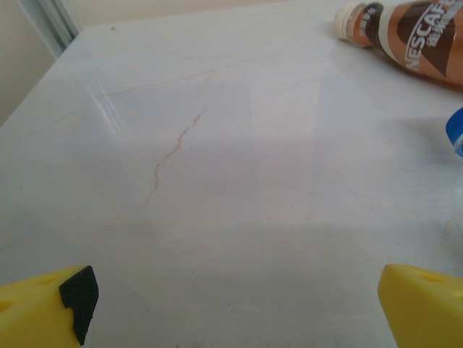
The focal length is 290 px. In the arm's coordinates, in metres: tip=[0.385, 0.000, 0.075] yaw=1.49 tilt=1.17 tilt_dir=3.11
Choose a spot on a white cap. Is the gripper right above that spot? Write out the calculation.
White cap: at (343, 14)
Spot straight below the gripper: (250, 325)
Offset right in the picture ≈ 0.105 m
Offset up in the picture ≈ 0.261 m
Picture right, in the arm's axes = (cos(yaw), sin(yaw)) = (cos(1.49), sin(1.49)) = (0.081, 0.997)
Picture up, in the arm's axes = (-sin(yaw), cos(yaw)) = (-0.997, 0.081)
Move = offset right · picture right + offset up · picture up = 0.105 · (0.081, 0.997) + 0.261 · (-0.997, 0.081) = (-0.252, 0.126) m
Target = tip + move = (0.385, 0.000) + (-0.252, 0.126) = (0.133, 0.126) m
Length of the move = √((-0.252)² + 0.126²) = 0.282 m
Lined up (within 0.02 m)? 0.282 ≥ 0.02, so no
